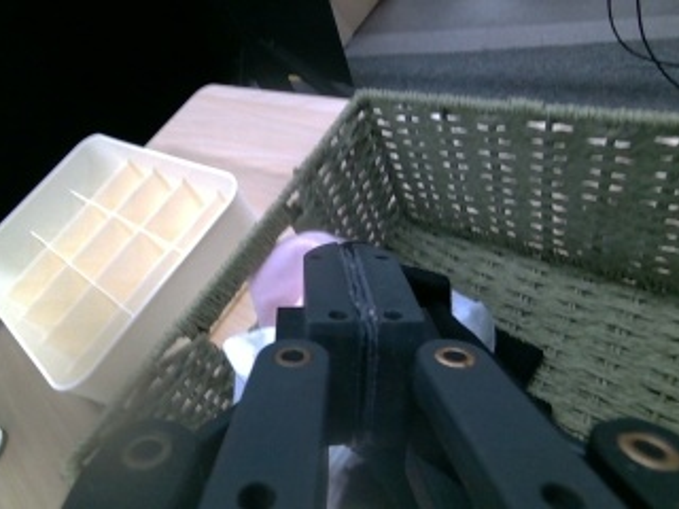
Q: If I'm looking through this camera, how far away is the spot at (x=247, y=158)?
A: Its depth is about 50.0 cm.
Q: hey which is further back, the spot at (x=85, y=444) or the pink cloth at pixel (x=285, y=272)
A: My answer is the pink cloth at pixel (x=285, y=272).
Q: Taking the spot at (x=54, y=185) as the reference, how far behind it is the spot at (x=221, y=24) in depth?
A: Just about 96.8 cm.
Q: Please give distance of the pink cloth at pixel (x=285, y=272) from the spot at (x=221, y=24).
A: About 146.9 cm.
Q: The spot at (x=287, y=138) and the spot at (x=96, y=259): distance?
A: Roughly 23.0 cm.
Q: Quick one: depth of the spot at (x=527, y=39)?
A: Depth: 145.1 cm.
